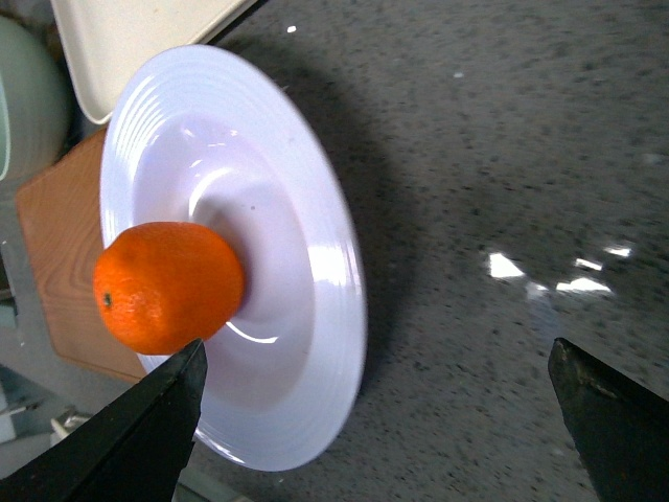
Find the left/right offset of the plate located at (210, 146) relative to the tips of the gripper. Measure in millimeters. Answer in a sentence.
The off-center distance of the plate located at (210, 146) from the gripper centerline is 74 millimeters to the left.
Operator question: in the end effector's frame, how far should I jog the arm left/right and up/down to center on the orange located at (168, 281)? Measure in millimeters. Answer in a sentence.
The sideways and vertical offset from the gripper's axis to the orange located at (168, 281) is 86 millimeters to the left and 38 millimeters down.
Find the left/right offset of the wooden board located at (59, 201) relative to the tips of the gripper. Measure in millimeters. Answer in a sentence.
The off-center distance of the wooden board located at (59, 201) from the gripper centerline is 268 millimeters to the left.
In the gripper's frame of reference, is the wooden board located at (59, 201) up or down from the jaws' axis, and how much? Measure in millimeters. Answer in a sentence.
For the arm to point straight at the wooden board located at (59, 201), its up/down shift in the gripper frame is 80 millimeters down.
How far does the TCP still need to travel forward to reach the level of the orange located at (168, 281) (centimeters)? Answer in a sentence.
To be level with the orange located at (168, 281), the gripper must still advance 8.6 centimeters.
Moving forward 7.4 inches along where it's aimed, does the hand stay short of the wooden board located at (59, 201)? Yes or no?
yes
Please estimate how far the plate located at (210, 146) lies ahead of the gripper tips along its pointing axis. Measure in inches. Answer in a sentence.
Looking down the gripper's axis, the fingertips are behind the plate located at (210, 146) by 5.6 inches.
